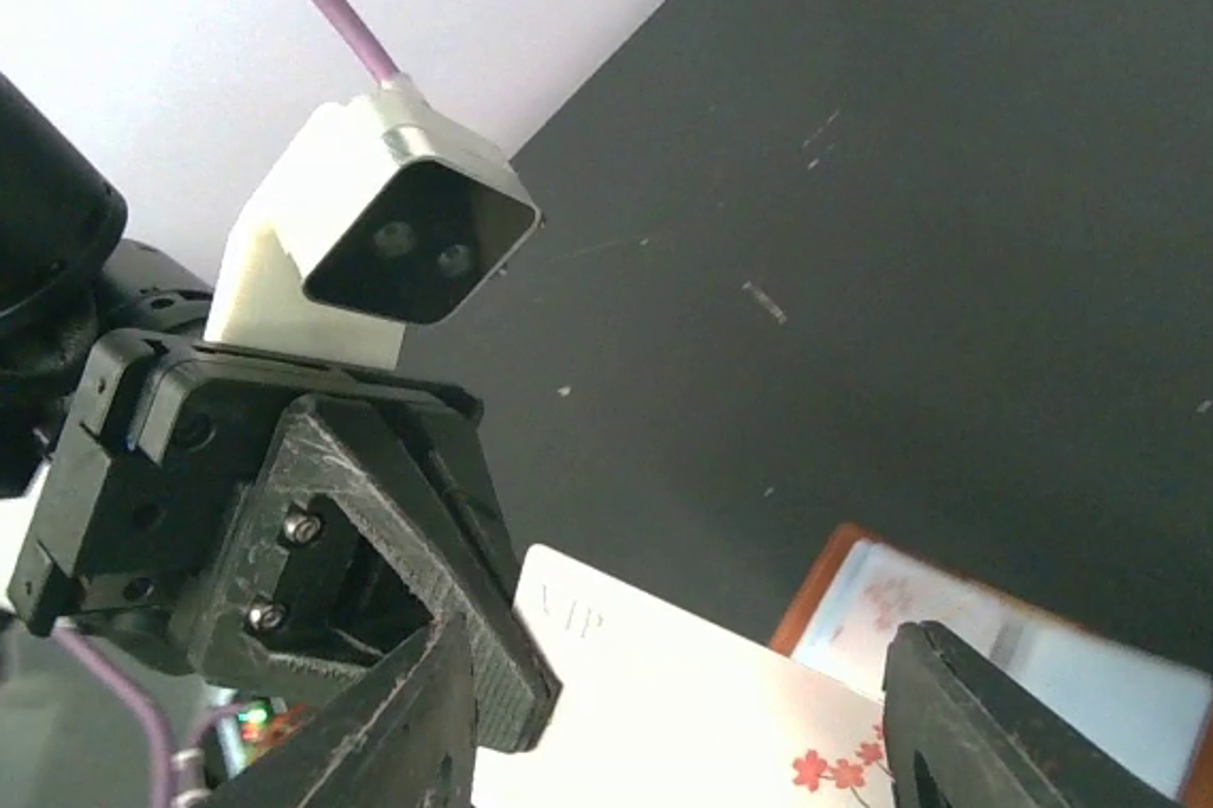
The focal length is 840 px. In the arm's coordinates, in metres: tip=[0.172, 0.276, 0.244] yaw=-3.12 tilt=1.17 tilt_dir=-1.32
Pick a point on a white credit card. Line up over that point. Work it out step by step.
White credit card: at (696, 757)
Going straight down, the gripper lands at: (839, 766)
Offset right in the picture ≈ -0.025 m
Offset up in the picture ≈ 0.004 m
Picture right, in the arm's axes = (cos(yaw), sin(yaw)) = (cos(-3.12), sin(-3.12)) = (-1.000, -0.022)
Picture up, in the arm's axes = (-sin(yaw), cos(yaw)) = (0.022, -1.000)
Move = offset right × picture right + offset up × picture up = -0.025 × (-1.000, -0.022) + 0.004 × (0.022, -1.000) = (0.025, -0.003) m
Target = tip + move = (0.172, 0.276) + (0.025, -0.003) = (0.197, 0.273) m
Distance to move = √(0.025² + (-0.003)²) = 0.025 m
Lined up before the move (within 0.02 m)? 0.025 ≥ 0.02, so no
